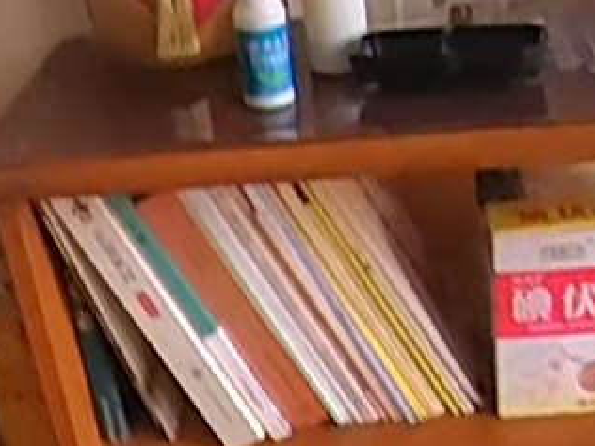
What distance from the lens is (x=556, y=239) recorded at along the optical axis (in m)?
0.725

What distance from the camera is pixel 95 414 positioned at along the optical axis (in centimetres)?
80.0

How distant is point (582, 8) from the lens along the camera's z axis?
772 mm

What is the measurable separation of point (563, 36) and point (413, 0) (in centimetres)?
10.7

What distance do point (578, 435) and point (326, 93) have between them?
0.927 feet

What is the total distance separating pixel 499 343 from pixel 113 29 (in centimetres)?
33.3

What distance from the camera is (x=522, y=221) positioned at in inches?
28.84

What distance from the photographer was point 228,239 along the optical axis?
0.741 m

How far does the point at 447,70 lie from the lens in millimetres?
690

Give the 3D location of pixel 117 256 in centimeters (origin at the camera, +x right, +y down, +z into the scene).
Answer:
(-11.5, 2.2, 72.7)

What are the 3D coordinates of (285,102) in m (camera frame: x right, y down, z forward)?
(-0.007, -0.072, 0.686)

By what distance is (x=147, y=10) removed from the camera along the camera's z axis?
0.739 meters

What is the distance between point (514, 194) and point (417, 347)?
0.125 meters

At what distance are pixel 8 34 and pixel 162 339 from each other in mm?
296

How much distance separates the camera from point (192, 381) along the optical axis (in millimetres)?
759

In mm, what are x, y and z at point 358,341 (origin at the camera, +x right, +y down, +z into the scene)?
(42, 81, 775)

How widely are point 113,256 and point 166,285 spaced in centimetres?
4.0

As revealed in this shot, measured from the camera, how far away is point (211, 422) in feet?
2.534
